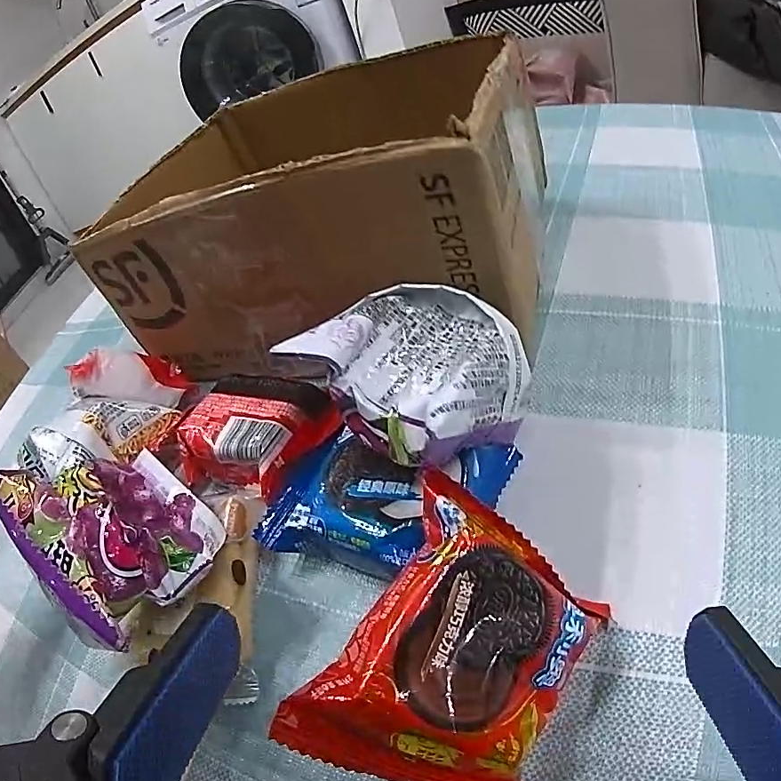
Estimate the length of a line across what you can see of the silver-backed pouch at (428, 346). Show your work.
Real span ≈ 5.7 cm
Edge pixels: (360, 436), (469, 294)
Span in pixels = √((469 - 360)² + (436 - 294)²) = 179 px
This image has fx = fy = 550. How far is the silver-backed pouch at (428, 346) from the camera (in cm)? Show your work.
Distance from the camera = focal length × real span / span in pixels = 550 × 5.7 / 179 = 17.5 cm
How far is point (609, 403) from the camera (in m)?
0.215
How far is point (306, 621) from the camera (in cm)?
18.8
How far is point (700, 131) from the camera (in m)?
0.357
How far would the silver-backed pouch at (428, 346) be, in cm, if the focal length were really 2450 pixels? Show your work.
Distance from the camera = focal length × real span / span in pixels = 2450 × 5.7 / 179 = 78.0 cm
